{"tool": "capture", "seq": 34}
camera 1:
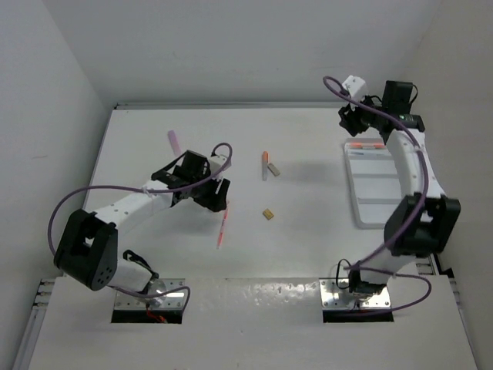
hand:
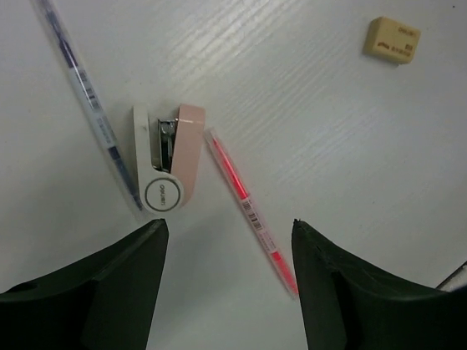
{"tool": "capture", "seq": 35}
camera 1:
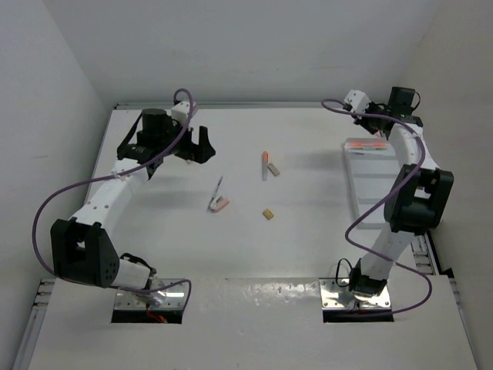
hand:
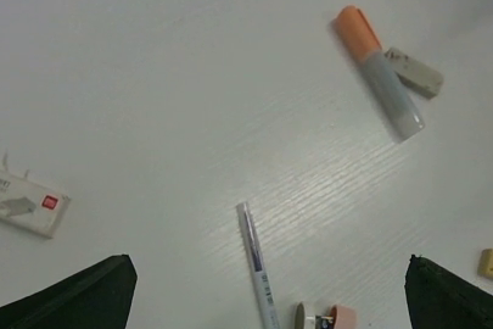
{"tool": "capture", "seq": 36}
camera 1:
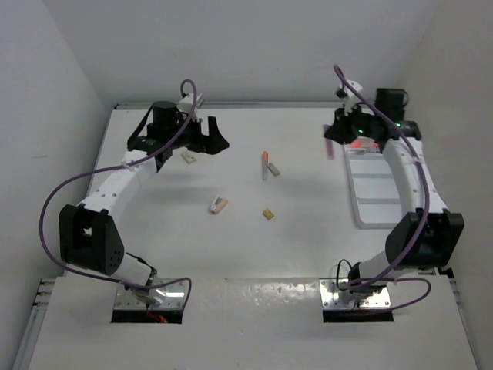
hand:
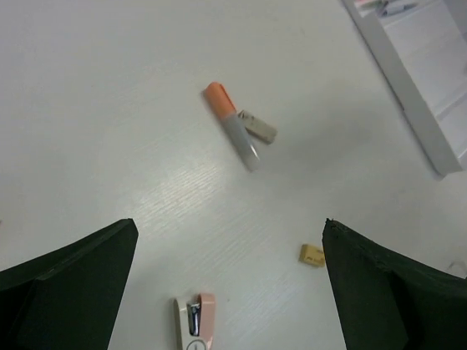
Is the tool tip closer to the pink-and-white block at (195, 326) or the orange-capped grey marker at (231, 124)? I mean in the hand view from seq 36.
The pink-and-white block
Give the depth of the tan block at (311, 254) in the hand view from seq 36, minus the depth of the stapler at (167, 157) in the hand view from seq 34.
8.6 inches
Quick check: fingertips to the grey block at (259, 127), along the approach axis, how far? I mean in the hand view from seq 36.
9.6 inches
